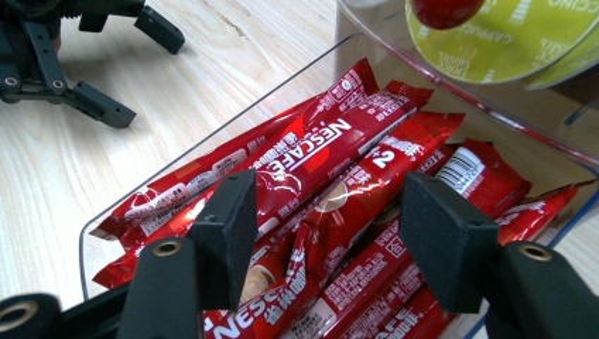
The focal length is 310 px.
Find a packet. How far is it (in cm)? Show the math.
Position in the image: (331, 228)
Opposite edges: (316, 209), (354, 242)
Apparent span = √((354 - 316)² + (242 - 209)²) = 50 px
Actual span ≈ 1.8 cm
Depth = focal length · actual span / apparent span = 310 · 1.8 / 50 = 11.2 cm
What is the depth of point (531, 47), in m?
0.09
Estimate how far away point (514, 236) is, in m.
0.10
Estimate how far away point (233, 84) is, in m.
0.27
